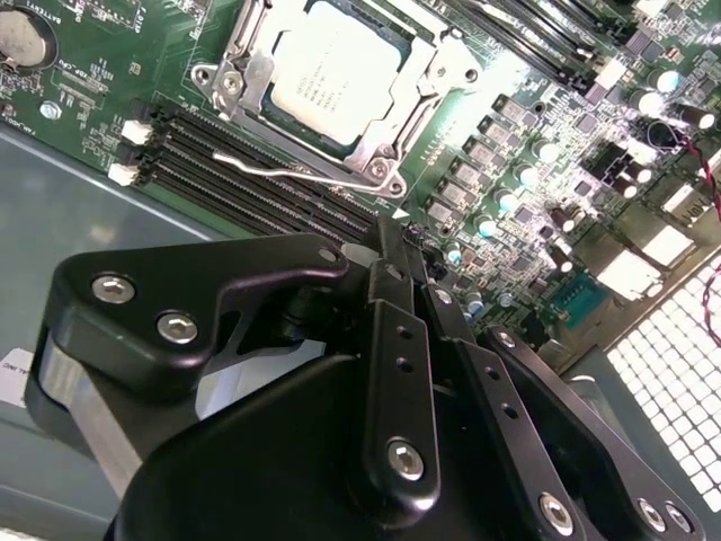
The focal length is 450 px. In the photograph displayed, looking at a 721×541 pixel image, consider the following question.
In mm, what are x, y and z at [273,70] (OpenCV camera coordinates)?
(-33, -77, 173)

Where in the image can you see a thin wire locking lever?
(294,174)

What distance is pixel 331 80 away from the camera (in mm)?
174

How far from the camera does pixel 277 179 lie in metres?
0.201

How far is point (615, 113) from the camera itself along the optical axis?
18.5 cm

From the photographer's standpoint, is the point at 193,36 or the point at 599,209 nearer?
the point at 193,36

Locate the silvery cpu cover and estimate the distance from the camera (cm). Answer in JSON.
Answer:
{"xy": [250, 70], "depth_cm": 17.4}

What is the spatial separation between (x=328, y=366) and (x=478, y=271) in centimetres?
15.6

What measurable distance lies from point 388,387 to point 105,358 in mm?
44

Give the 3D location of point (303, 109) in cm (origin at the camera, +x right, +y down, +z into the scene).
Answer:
(-2.2, -6.4, 18.0)

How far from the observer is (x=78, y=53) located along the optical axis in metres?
0.179

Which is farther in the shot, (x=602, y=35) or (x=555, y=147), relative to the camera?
(x=555, y=147)

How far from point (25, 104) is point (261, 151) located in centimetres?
10.3

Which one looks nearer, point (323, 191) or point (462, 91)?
point (462, 91)

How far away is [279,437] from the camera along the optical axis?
0.066 meters

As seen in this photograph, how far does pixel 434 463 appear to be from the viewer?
0.065 m

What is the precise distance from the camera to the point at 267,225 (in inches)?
8.39

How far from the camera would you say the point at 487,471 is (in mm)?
73

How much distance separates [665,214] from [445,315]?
0.135 metres
